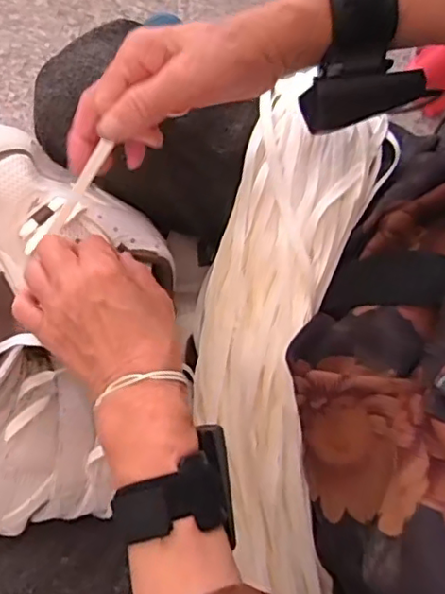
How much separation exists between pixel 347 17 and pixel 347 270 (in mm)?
159

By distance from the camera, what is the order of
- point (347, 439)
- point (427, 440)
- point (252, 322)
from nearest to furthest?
point (427, 440) → point (347, 439) → point (252, 322)

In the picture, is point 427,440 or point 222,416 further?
point 222,416

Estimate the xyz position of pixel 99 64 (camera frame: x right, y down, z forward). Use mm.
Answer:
(-94, -180, 411)

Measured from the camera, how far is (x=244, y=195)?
1.421 ft

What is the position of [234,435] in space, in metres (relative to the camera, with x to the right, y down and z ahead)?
(0.005, 0.091, 0.424)

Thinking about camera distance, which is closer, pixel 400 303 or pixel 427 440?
pixel 427 440

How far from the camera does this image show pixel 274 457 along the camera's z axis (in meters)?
0.412

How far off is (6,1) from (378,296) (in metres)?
0.805

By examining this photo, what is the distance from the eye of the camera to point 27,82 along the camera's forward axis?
0.837 m

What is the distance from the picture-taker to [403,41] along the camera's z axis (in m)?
0.352

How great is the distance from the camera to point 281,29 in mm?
314

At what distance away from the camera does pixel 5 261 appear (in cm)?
42.0

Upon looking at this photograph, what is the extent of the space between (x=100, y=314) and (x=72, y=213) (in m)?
0.111

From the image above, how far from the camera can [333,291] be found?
1.341 ft

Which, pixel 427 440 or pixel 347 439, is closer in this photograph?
pixel 427 440

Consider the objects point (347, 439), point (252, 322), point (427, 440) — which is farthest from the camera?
point (252, 322)

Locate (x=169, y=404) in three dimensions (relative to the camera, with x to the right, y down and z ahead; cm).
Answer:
(-3.2, 5.7, 33.7)

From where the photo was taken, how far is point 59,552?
0.438 m

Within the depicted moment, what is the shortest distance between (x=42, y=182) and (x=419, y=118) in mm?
695

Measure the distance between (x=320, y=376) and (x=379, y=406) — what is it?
3.4cm

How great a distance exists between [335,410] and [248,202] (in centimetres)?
16.0

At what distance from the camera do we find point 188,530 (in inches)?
12.27
